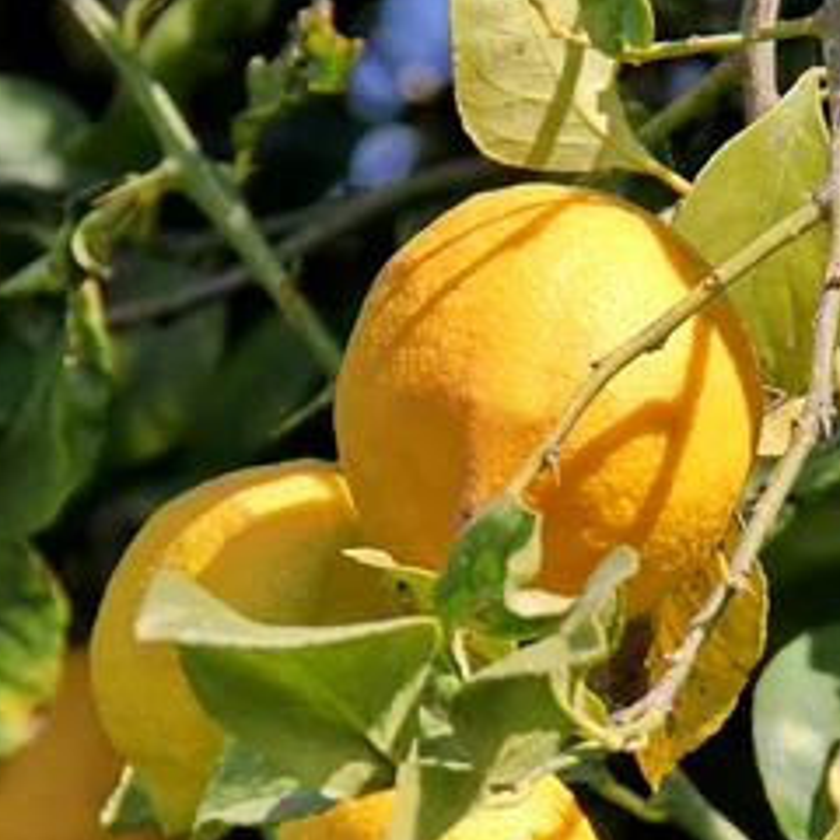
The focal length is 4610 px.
Of the ripe lemon at (523, 365) and the lemon tree branch at (127, 68), the more distant from the viewpoint is the lemon tree branch.
In the real scene, the lemon tree branch at (127, 68) and the ripe lemon at (523, 365) are separated by 25.7 centimetres, point to point.
The depth at pixel (488, 334) is 73.5 centimetres.
The distance separating pixel (607, 362) and pixel (813, 540) is roughly 27.4 centimetres.
Pixel (607, 362) lies at roughly 71.8 centimetres from the camera.
